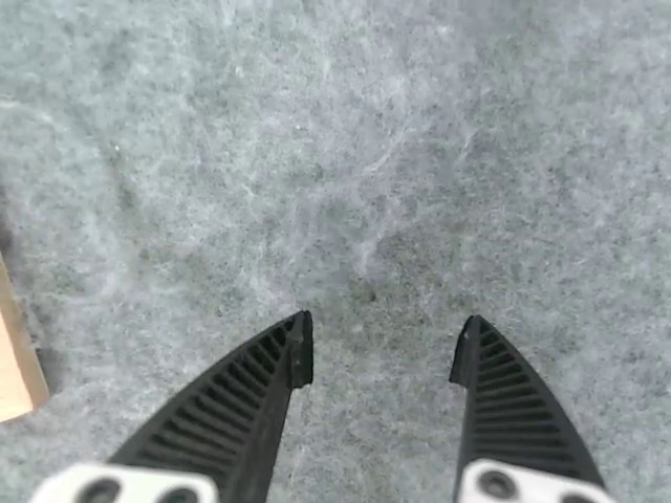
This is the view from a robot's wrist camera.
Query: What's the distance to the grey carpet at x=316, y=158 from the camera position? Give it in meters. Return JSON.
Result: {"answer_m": 0.151}
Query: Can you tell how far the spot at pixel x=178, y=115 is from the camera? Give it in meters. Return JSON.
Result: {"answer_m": 0.150}
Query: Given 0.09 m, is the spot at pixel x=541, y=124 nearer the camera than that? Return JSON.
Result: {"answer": false}
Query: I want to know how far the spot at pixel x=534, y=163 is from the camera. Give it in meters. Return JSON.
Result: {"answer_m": 0.155}
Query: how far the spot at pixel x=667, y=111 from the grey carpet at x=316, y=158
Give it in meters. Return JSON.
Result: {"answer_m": 0.116}
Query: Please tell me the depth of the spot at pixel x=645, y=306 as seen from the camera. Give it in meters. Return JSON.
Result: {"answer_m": 0.158}
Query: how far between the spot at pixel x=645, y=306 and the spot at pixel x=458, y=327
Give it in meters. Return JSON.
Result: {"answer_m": 0.063}
